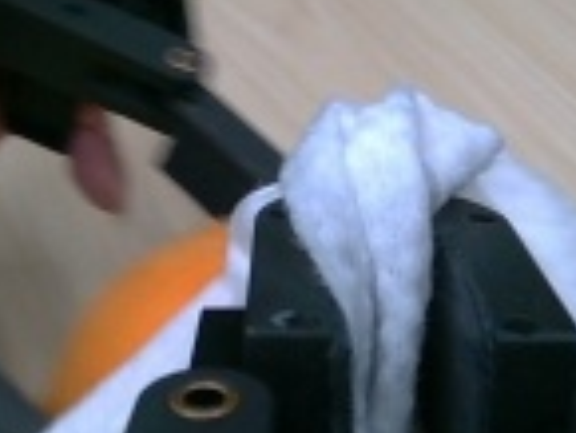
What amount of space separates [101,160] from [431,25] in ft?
0.675

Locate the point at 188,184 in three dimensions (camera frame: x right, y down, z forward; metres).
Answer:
(-0.020, -0.007, 0.174)

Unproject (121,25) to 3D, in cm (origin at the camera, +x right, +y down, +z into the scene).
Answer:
(-3.2, -3.7, 16.5)

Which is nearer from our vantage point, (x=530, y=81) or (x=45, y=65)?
(x=45, y=65)

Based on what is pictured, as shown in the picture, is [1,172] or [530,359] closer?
[530,359]

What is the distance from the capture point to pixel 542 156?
1.025 feet

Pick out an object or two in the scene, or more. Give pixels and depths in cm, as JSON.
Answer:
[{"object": "white tissue", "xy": [375, 216], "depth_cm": 8.8}]

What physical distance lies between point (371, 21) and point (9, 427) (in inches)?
10.93

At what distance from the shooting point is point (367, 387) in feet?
0.276

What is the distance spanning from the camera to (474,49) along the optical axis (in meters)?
0.354

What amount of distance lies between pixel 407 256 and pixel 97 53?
95 millimetres

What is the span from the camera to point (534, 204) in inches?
4.50

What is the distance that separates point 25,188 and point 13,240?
24mm

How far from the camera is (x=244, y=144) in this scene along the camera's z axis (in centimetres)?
16.0

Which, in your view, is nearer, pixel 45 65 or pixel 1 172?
pixel 45 65

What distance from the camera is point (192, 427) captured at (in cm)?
6.5

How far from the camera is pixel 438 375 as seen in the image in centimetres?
8.6

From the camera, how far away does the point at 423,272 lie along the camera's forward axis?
8.9 cm
